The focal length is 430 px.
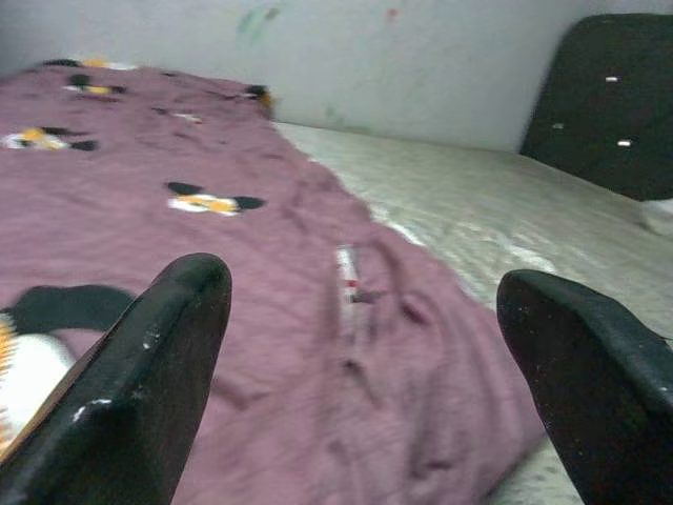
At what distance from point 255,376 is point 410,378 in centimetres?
11.9

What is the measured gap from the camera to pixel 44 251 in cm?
41.2

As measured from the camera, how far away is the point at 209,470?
0.177m

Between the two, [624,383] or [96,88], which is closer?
[624,383]

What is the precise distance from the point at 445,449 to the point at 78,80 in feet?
3.801

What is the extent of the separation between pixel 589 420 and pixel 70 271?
1.392 feet

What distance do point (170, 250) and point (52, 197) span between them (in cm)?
19.8

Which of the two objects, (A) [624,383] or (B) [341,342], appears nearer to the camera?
(A) [624,383]

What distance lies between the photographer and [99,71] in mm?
1096

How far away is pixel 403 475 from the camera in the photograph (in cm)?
19.1

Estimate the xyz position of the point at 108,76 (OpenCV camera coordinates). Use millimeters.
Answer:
(-583, -446, 1083)

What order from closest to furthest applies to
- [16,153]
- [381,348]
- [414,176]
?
1. [381,348]
2. [16,153]
3. [414,176]

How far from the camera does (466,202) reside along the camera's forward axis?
946 mm

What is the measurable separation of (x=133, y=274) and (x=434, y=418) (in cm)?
30.6

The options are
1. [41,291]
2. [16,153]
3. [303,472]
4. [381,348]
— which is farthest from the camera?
[16,153]

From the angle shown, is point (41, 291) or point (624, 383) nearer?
point (624, 383)

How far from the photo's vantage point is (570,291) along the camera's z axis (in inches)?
3.23

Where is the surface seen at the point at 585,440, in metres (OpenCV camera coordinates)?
(0.040, 0.031, 0.070)

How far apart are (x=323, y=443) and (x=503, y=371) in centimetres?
16.3

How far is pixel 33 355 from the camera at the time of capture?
286 mm

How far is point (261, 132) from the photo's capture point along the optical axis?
42.11 inches

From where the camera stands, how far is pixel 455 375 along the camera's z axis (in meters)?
0.264

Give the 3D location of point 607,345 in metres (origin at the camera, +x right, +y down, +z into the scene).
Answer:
(0.041, 0.014, 0.066)
